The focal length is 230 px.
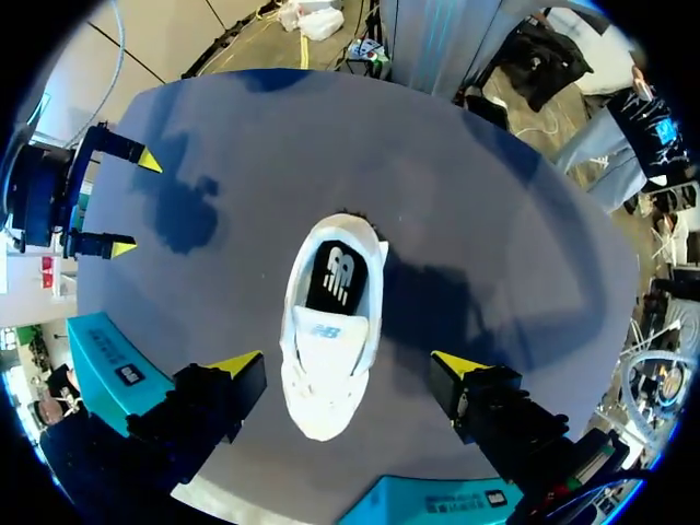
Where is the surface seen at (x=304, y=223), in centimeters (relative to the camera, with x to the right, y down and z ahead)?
(-5.8, -5.9, 29.9)

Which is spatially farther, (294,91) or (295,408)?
(294,91)

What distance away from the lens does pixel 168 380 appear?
0.319 m

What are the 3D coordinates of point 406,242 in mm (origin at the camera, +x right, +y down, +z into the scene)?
(74, -33, 289)

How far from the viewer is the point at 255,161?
304mm

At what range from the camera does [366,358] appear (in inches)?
7.82

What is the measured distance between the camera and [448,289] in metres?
0.285

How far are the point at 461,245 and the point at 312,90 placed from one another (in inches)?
13.32

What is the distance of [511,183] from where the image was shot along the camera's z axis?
27.5 cm

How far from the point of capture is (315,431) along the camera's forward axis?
0.784ft

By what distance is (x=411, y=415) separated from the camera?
0.288 metres

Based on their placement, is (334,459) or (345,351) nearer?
(345,351)

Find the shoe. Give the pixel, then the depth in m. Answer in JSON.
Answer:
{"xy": [327, 333], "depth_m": 0.196}

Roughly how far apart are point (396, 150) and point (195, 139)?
36.4cm

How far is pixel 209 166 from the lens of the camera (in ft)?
1.020

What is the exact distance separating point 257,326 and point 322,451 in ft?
0.790

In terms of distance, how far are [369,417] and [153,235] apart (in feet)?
1.615

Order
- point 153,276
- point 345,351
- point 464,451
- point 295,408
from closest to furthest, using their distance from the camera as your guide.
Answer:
1. point 345,351
2. point 295,408
3. point 464,451
4. point 153,276
